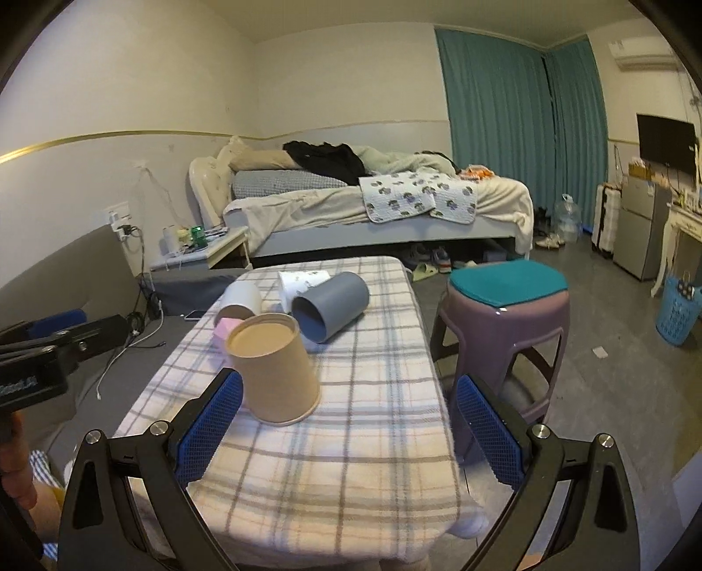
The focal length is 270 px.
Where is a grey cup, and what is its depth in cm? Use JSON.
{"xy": [332, 304], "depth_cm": 35.4}
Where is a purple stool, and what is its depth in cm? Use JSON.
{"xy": [491, 336], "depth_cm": 48.5}
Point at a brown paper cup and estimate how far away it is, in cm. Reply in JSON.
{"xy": [266, 349], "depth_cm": 23.3}
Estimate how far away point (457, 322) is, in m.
0.55
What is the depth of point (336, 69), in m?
2.21
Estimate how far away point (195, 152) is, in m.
1.43
